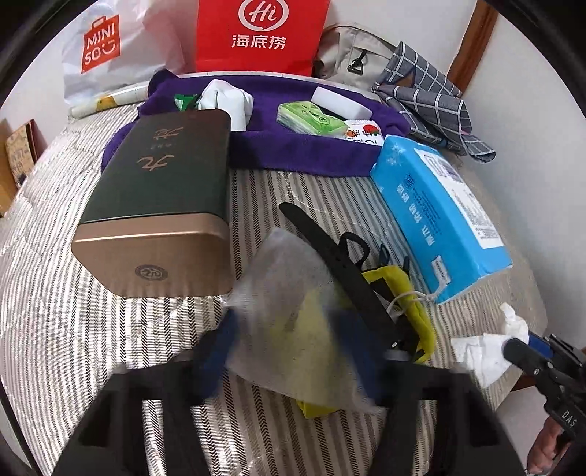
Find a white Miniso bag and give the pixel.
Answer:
(106, 48)

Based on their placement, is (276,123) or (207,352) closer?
(207,352)

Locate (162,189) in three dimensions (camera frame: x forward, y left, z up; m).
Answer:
(0.086, 0.057, 0.029)

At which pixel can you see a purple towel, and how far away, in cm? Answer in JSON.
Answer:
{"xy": [293, 147], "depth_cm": 18.2}

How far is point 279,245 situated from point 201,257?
58mm

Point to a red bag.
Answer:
(260, 33)

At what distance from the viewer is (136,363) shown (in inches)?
3.91

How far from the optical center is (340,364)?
0.332ft

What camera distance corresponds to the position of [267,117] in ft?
0.816

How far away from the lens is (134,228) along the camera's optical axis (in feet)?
0.244

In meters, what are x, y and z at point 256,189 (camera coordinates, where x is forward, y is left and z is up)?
(0.185, 0.028, 0.056)

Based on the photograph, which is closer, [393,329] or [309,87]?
[393,329]

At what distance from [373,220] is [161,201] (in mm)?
171

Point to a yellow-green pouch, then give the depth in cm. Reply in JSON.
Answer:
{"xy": [401, 288], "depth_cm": 12.9}

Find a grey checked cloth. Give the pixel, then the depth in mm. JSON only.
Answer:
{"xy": [428, 95], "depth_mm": 251}

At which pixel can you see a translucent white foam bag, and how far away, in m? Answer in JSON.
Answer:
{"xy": [289, 303], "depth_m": 0.122}

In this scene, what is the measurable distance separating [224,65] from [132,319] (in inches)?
16.77

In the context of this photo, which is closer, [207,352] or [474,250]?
[207,352]

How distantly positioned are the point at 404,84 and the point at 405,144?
1.047 feet

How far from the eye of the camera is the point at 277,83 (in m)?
0.280

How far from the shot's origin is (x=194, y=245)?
0.085 metres

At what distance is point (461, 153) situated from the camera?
0.392m

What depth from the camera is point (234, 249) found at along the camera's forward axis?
0.499ft
